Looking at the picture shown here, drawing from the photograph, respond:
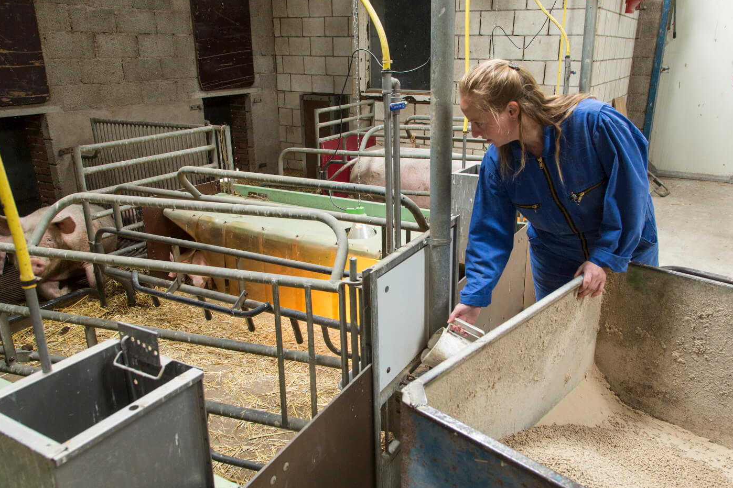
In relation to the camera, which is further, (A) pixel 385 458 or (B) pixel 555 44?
(B) pixel 555 44

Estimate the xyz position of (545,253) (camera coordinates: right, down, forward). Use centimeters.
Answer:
(72, 4, 209)

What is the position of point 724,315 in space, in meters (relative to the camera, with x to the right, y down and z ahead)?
(1.15, 0.23, 1.65)

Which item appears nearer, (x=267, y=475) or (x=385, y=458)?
(x=267, y=475)

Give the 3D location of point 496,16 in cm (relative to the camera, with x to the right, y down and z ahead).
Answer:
(137, -240, 544)

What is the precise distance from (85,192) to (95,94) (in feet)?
11.7

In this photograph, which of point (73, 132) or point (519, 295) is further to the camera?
point (73, 132)

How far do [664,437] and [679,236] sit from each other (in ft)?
12.6

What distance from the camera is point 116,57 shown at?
574cm

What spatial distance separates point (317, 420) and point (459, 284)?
1149mm

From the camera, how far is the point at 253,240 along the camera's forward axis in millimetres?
3461

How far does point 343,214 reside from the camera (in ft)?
7.78

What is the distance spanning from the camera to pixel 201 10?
654 centimetres

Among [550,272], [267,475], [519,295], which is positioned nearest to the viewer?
[267,475]

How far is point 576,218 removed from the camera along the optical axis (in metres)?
1.81

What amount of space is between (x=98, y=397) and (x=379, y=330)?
0.80 metres

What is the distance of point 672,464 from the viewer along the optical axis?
1.56 metres

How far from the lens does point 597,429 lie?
1694 millimetres

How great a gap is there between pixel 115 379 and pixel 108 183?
5.29 meters

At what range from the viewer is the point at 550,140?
1694mm

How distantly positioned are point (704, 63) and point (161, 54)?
269 inches

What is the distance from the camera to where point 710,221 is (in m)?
5.36

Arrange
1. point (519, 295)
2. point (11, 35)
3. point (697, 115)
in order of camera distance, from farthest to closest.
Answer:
point (697, 115) → point (11, 35) → point (519, 295)
